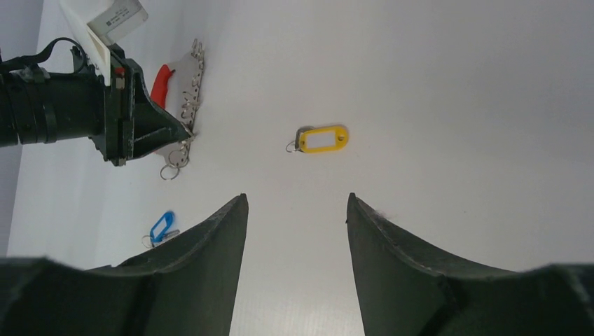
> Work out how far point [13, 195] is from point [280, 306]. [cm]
66.7 cm
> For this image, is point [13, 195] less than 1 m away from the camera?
yes
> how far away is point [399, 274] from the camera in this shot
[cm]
7.2 cm
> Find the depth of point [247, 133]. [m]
0.336 m
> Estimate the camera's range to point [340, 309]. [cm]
27.0 cm
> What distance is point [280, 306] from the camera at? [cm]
29.8 cm
